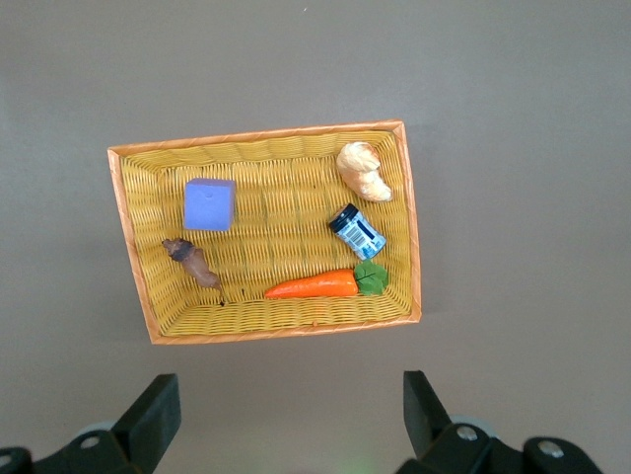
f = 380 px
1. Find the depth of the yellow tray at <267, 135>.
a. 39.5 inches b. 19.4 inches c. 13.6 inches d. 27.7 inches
b
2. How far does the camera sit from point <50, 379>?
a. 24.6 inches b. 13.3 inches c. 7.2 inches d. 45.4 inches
a
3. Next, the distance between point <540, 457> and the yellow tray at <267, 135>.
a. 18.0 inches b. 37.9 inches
a
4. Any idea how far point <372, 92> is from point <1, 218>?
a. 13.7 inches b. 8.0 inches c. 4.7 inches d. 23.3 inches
d
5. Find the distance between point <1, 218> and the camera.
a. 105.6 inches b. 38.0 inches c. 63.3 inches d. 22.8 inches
d
